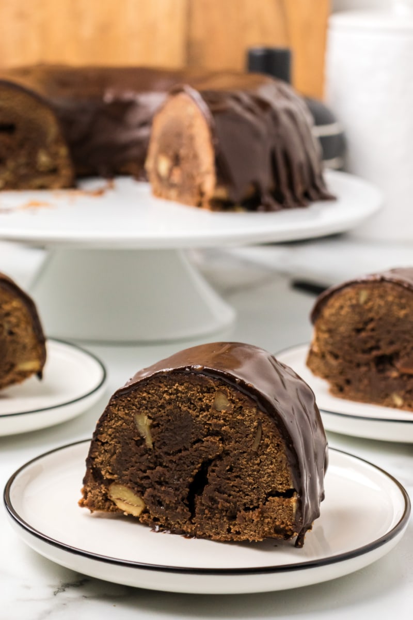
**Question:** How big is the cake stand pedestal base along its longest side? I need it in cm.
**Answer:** 13.5

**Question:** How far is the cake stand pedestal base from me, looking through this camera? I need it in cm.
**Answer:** 100.5

